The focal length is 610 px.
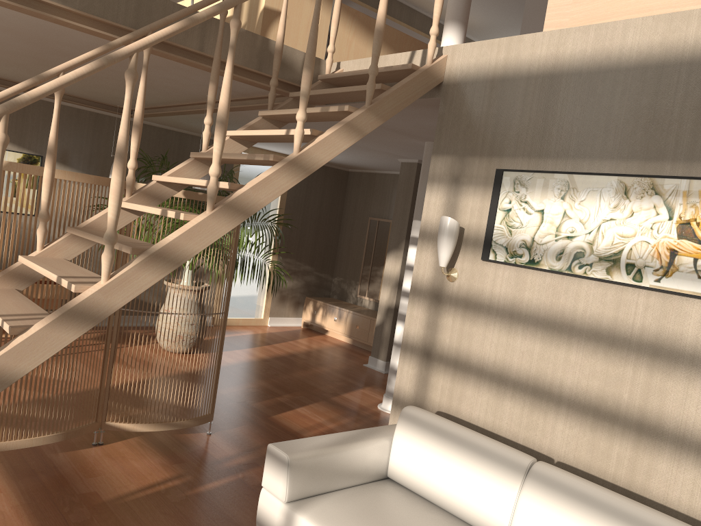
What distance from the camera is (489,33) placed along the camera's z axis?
10.2 metres

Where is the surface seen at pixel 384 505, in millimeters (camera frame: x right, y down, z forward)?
(148, 1058, 2654)

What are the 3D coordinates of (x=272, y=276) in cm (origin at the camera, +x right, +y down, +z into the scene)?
(-110, 19, 850)

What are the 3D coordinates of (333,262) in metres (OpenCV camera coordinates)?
(-0.25, -0.01, 9.21)

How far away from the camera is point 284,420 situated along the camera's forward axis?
4.75m

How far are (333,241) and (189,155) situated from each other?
103 inches

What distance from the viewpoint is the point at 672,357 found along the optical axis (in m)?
2.52

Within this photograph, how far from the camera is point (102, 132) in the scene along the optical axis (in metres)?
6.70

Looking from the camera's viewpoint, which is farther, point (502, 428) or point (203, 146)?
point (203, 146)

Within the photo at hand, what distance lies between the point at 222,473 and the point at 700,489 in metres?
2.51

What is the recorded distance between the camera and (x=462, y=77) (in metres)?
3.44

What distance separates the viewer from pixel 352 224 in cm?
901

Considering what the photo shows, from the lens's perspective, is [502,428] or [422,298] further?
[422,298]

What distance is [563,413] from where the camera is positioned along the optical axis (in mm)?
2857

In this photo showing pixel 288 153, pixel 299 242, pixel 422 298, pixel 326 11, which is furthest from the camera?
pixel 299 242

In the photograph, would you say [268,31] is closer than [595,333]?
No

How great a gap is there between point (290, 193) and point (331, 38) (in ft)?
14.6

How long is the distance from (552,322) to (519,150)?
0.89 m

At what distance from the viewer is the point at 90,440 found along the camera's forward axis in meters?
3.83

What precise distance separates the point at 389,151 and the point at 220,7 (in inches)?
153

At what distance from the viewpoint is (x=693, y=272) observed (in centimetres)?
247

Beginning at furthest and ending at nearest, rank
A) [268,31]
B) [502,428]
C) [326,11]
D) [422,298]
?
[326,11], [268,31], [422,298], [502,428]

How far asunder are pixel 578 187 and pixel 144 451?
2961mm
